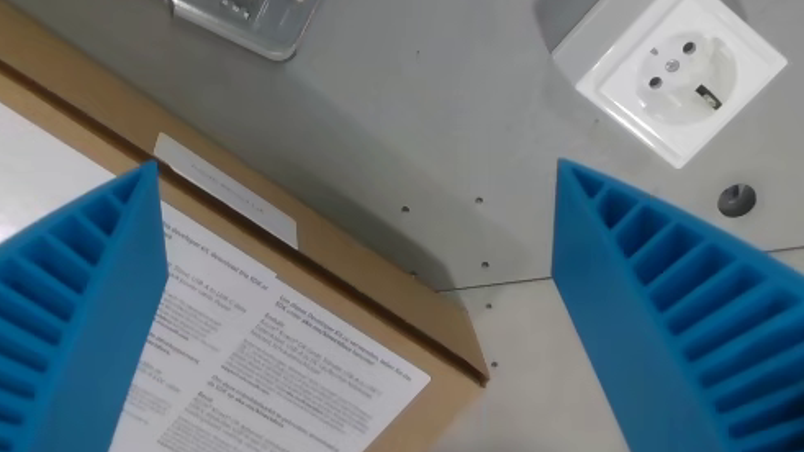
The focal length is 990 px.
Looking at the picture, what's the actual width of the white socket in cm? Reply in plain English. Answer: The white socket is approximately 7.4 cm in width.
